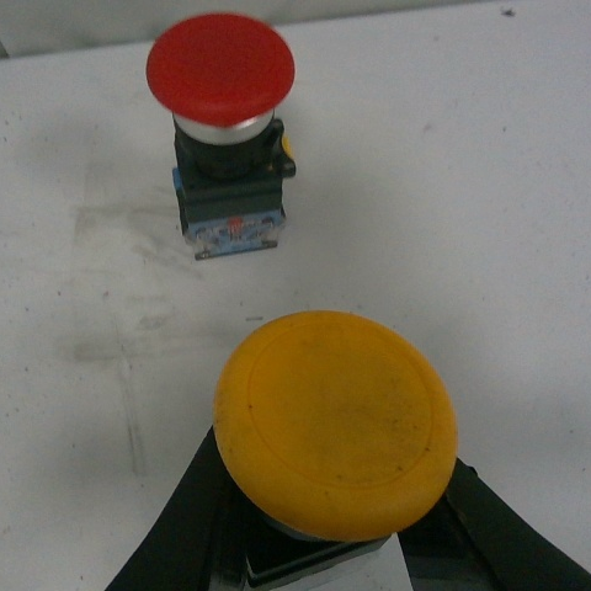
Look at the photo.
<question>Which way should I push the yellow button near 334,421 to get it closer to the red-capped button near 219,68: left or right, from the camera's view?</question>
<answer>Left</answer>
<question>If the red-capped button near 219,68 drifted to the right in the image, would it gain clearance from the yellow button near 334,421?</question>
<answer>No</answer>
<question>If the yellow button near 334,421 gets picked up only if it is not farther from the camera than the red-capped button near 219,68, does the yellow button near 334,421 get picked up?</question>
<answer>Yes</answer>
